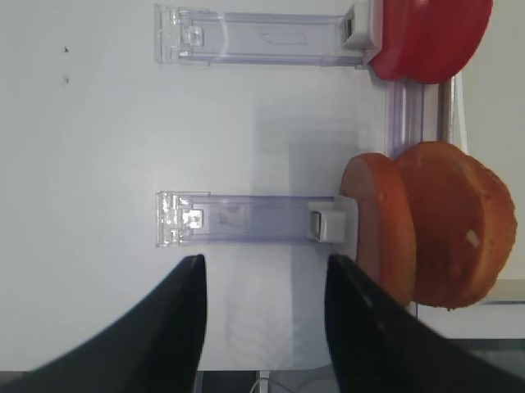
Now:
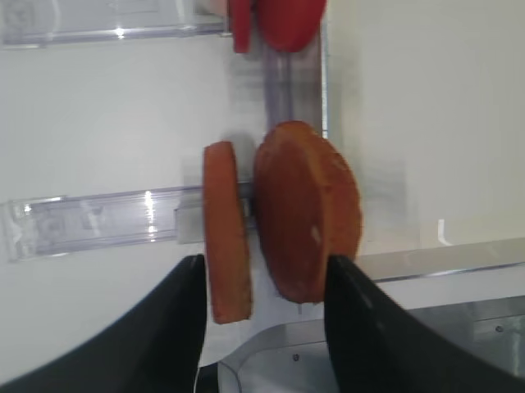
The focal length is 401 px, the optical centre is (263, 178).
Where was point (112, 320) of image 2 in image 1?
[233, 311]
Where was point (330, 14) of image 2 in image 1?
hidden
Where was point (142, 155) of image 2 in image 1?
[278, 163]
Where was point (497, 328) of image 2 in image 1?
out of view
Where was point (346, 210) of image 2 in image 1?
[503, 216]
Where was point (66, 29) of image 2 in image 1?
[231, 51]
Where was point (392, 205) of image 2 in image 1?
hidden
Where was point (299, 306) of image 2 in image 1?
hidden
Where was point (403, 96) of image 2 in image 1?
[511, 131]
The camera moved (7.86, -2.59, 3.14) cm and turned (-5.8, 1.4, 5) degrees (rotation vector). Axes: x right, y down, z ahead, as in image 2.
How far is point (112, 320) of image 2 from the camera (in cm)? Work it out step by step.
In image 1: (233, 311)
Lens distortion: small
With the camera's turn undone = (233, 311) rotated by (5.8, -1.4, -5) degrees = (234, 270)
Shift in x = 234 - 112 = 122 px
Pixels from centre = 234 - 263 = -29 px
Depth = (focal length * move right - pixels from centre * move ahead) / shift = (401 * 7.86 - (-29) * 3.14) / 122 = (3151.86 - (-91.06)) / 122 = 3242.92 / 122 = 26.6 cm
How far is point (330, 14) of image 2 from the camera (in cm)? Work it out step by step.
In image 1: hidden, so can't triangulate
Estimated depth: about 25.5 cm
